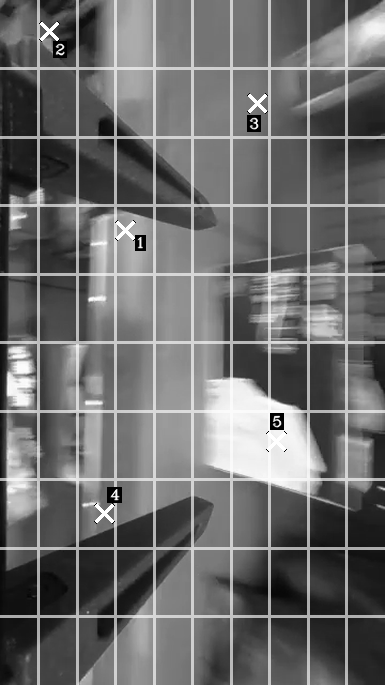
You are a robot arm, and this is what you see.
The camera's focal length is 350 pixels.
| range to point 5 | 23.7 cm. |
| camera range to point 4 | 22.7 cm. |
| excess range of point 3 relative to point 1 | 9.4 cm. |
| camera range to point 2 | 46.7 cm. |
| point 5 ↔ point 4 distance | 12.3 cm. |
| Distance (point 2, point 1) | 44.1 cm. |
